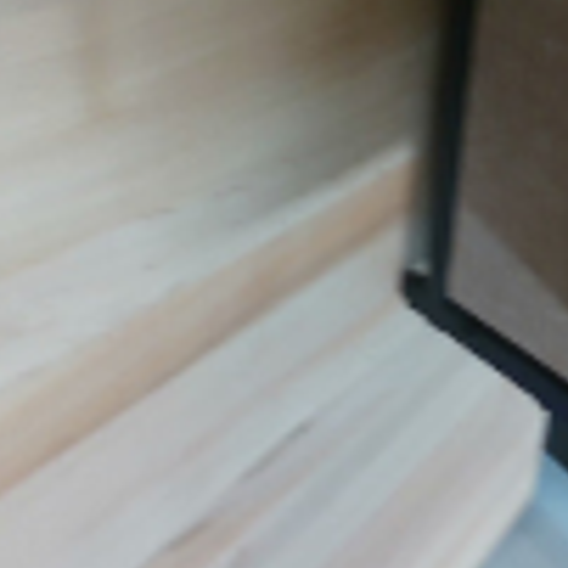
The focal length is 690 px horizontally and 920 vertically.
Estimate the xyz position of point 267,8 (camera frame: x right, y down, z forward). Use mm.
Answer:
(-8, -98, 331)

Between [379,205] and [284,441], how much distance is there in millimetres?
128

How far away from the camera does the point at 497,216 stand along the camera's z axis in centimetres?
43.3

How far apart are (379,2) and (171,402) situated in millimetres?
201

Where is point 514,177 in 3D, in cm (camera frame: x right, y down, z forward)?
(14.0, -4.9, 42.0)

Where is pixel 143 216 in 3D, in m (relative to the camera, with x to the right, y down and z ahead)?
(-0.063, -0.023, 0.312)

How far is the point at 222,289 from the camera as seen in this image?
36.1 cm

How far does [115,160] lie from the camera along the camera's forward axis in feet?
0.963

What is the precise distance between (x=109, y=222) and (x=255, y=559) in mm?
224

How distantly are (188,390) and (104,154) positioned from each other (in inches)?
4.49

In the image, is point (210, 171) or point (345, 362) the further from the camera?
point (345, 362)

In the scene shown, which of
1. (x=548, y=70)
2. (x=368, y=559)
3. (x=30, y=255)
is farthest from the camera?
(x=368, y=559)

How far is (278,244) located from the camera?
0.383 meters

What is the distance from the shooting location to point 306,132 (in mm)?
375

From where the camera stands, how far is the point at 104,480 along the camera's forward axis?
1.115 ft

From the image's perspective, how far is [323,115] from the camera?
1.251 ft

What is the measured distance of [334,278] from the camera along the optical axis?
43.0 centimetres

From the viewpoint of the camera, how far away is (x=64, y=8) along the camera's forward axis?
26.0 cm

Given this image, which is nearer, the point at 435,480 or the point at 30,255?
the point at 30,255

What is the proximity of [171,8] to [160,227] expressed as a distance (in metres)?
0.073

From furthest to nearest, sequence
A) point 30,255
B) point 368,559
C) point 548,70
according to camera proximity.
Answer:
point 368,559, point 548,70, point 30,255

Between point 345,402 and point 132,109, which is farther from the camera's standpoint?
point 345,402

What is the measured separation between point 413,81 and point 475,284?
107 millimetres
